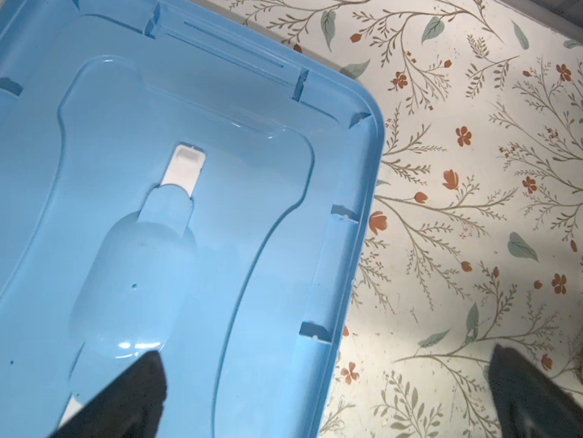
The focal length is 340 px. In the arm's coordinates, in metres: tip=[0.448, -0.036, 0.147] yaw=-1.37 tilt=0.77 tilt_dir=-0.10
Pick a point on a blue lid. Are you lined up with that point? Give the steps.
Blue lid: pixel (35, 265)
Spot straight below the gripper: (270, 317)
Offset right in the picture ≈ -0.130 m
Offset up in the picture ≈ 0.030 m
Picture right, in the arm's axes = (cos(yaw), sin(yaw)) = (cos(-1.37), sin(-1.37)) = (0.199, -0.980)
Picture up, in the arm's axes = (-sin(yaw), cos(yaw)) = (0.980, 0.199)
Move = offset right * picture right + offset up * picture up = -0.130 * (0.199, -0.980) + 0.030 * (0.980, 0.199) = (0.004, 0.133) m
Goal = tip + move = (0.448, -0.036) + (0.004, 0.133) = (0.452, 0.097) m
Distance to move = sqrt(0.004^2 + 0.133^2) = 0.133 m
Lined up (within 0.02 m)? 0.133 >= 0.02, so no
